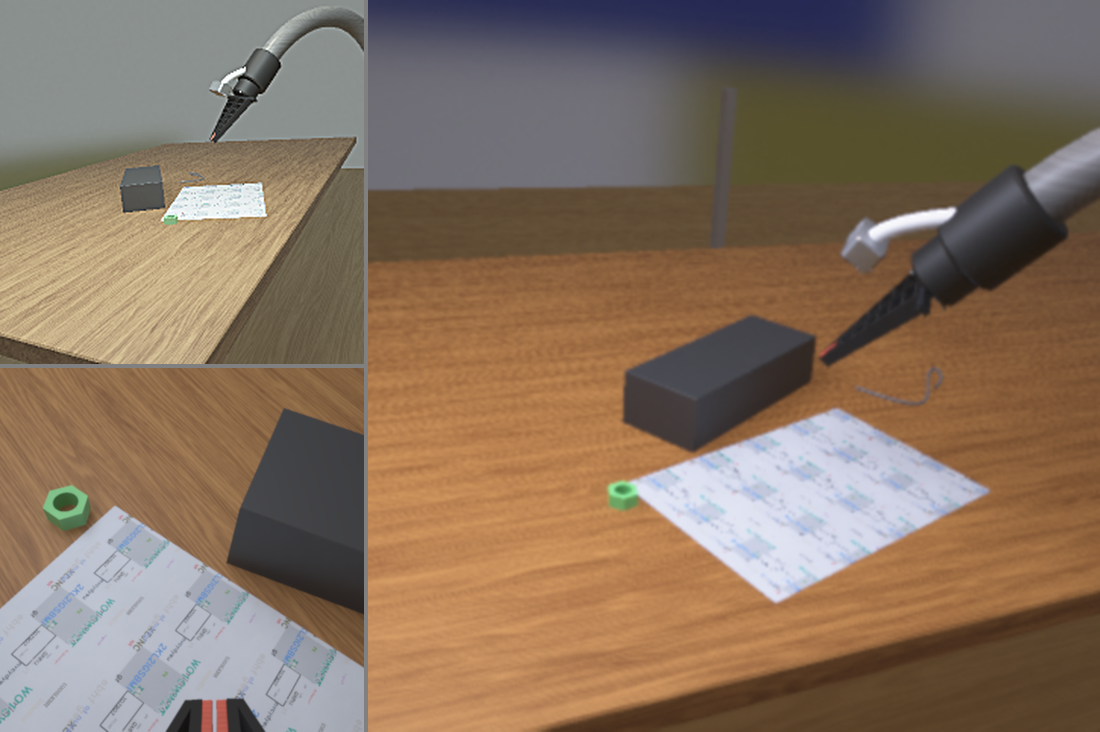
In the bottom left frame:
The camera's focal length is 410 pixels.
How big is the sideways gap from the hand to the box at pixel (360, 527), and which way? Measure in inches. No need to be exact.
right 3 in
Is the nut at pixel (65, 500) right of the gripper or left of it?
left
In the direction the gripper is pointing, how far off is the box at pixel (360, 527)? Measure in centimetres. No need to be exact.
roughly 14 cm
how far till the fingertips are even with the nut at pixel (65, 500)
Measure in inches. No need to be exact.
roughly 8 in
